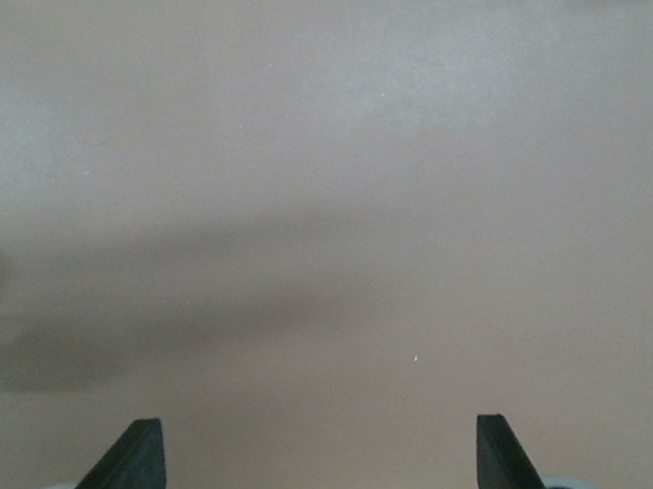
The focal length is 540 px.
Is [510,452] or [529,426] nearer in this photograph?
[510,452]

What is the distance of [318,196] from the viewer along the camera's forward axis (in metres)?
0.610

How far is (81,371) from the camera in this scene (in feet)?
2.194

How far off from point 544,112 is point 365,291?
0.288 m

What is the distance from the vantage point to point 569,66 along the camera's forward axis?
22.25 inches

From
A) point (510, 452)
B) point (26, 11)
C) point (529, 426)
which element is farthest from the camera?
point (529, 426)

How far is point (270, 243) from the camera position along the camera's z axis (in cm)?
62.4

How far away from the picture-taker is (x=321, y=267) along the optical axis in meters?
0.628

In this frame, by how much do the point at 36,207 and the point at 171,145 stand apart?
0.574 ft

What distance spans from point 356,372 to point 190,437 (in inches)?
8.82

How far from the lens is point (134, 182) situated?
0.616 meters

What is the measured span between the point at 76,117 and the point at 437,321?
1.554 feet

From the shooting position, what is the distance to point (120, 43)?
584 millimetres

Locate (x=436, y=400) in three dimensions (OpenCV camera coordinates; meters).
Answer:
(0.136, 0.192, 0.656)

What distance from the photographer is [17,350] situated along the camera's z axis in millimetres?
667

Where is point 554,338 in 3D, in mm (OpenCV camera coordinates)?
(276, 114, 632)

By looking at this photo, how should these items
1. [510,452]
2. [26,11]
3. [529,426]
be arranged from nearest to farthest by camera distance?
[510,452] < [26,11] < [529,426]

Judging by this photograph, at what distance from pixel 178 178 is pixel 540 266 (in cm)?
43.2

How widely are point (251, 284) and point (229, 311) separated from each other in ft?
0.143

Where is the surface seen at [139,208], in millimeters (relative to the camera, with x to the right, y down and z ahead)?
(-213, -41, 623)

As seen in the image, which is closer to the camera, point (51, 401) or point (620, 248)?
point (620, 248)

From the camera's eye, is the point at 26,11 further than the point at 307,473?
No

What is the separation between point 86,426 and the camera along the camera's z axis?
0.684 meters
